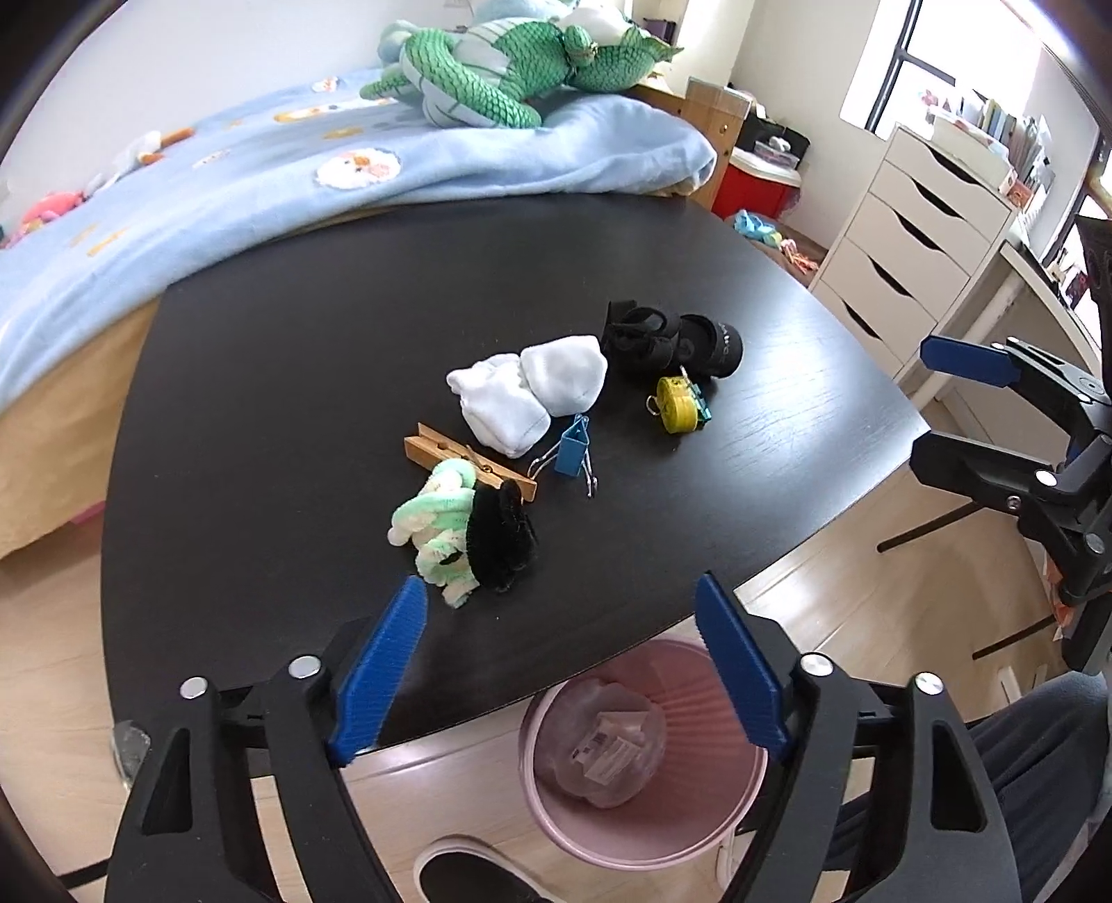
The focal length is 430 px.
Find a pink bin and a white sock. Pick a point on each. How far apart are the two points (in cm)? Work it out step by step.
Pink bin: at (704, 785), depth ≈ 32.1 cm
White sock: at (565, 371), depth ≈ 17.9 cm
Difference in the image plane ≈ 37.8 cm
Depth difference = 32.1 − 17.9 = 14.2 cm
Total distance = √(difference in the image plane² + depth difference²) = √(37.8² + 14.2²) = 40.4 cm
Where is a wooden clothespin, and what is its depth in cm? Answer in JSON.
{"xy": [426, 449], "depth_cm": 17.4}
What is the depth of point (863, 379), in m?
0.286
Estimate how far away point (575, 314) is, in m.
0.259
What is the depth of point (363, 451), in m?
0.183
